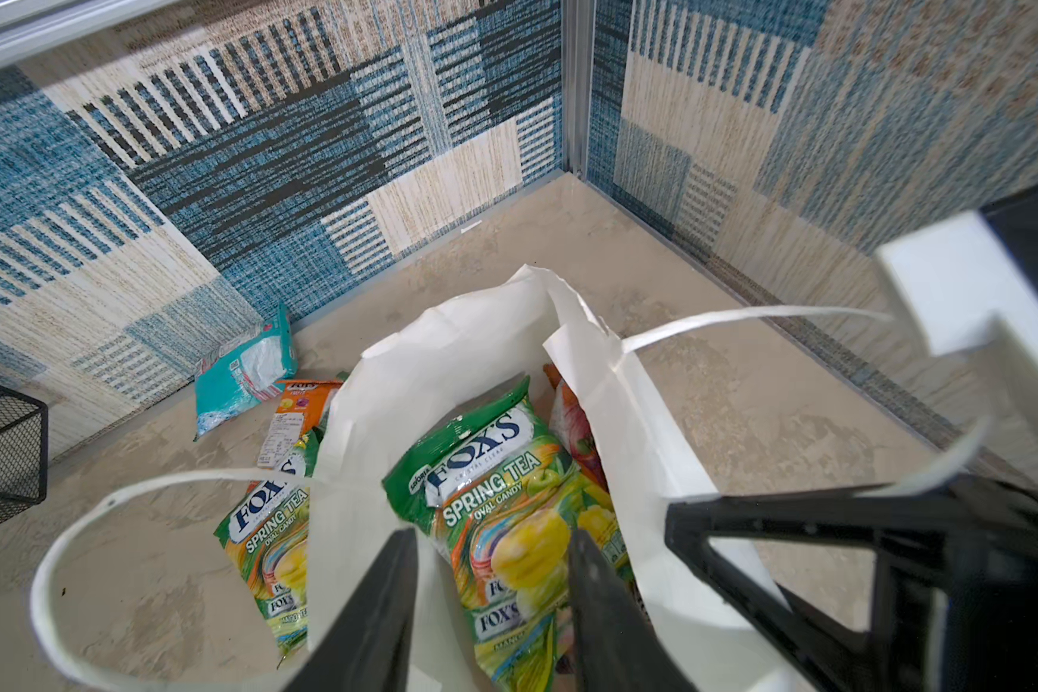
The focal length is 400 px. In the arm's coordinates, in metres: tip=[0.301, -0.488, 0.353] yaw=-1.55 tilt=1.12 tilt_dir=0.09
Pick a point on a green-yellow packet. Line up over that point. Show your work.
Green-yellow packet: at (482, 472)
Going straight down, the gripper lands at: (532, 610)
Offset right in the picture ≈ -0.029 m
Offset up in the picture ≈ 0.072 m
Picture right, in the arm's axes = (cos(yaw), sin(yaw)) = (cos(-1.55), sin(-1.55)) = (0.021, -1.000)
Picture up, in the arm's axes = (-sin(yaw), cos(yaw)) = (1.000, 0.021)
Move = offset right × picture right + offset up × picture up = -0.029 × (0.021, -1.000) + 0.072 × (1.000, 0.021) = (0.071, 0.031) m
Target = tip + move = (0.301, -0.488) + (0.071, 0.031) = (0.372, -0.457) m
Distance to move = √(0.071² + 0.031²) = 0.077 m
Lined up already (within 0.02 m)? 0.077 ≥ 0.02, so no
